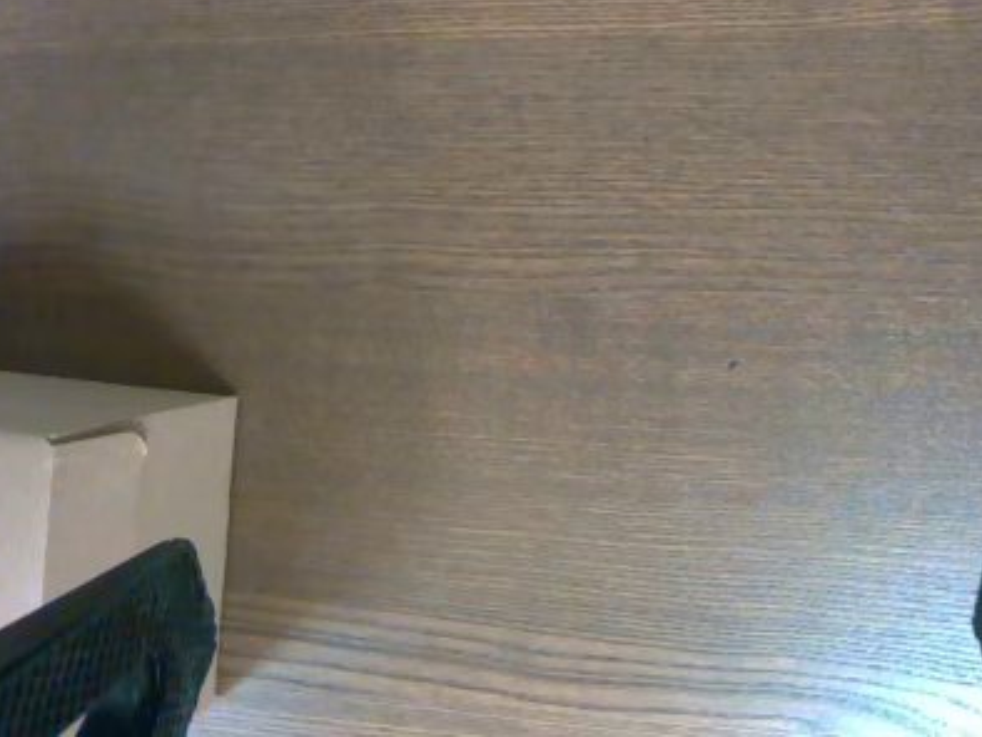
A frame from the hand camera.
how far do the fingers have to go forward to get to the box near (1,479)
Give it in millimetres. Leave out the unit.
126
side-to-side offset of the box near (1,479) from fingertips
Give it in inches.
left: 7.3
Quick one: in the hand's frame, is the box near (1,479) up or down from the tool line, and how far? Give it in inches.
down: 3.3
